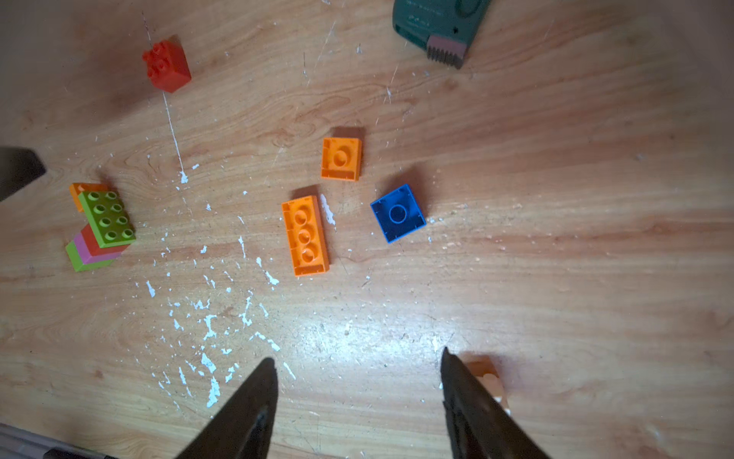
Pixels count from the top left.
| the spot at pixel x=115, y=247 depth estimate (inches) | 12 |
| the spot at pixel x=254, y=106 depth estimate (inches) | 10 |
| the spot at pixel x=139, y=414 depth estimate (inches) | 14 |
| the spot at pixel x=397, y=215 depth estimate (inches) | 8 |
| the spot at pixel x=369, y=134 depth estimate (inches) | 8 |
